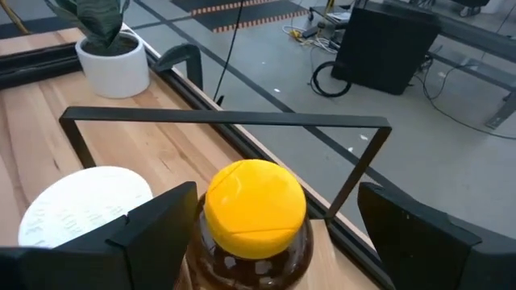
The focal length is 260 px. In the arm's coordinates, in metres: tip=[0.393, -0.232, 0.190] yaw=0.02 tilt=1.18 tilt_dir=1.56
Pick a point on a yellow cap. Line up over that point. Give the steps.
Yellow cap: pixel (257, 211)
Where the gripper would land: (278, 204)
Error right in the image ≈ -0.009 m
Error up in the image ≈ -0.003 m
Image right, in the arm's axes = (cos(yaw), sin(yaw)) = (cos(0.02), sin(0.02)) = (1.000, 0.020)
Image up, in the arm's axes = (-sin(yaw), cos(yaw)) = (-0.020, 1.000)
Move = error right × image right + error up × image up = -0.009 × (1.000, 0.020) + (-0.003) × (-0.020, 1.000) = (-0.009, -0.003) m
Target = tip + move = (0.393, -0.232) + (-0.009, -0.003) = (0.384, -0.235) m
Distance to move = √((-0.009)² + (-0.003)²) = 0.009 m
Lined up already (within 0.02 m)? 0.009 < 0.02, so yes
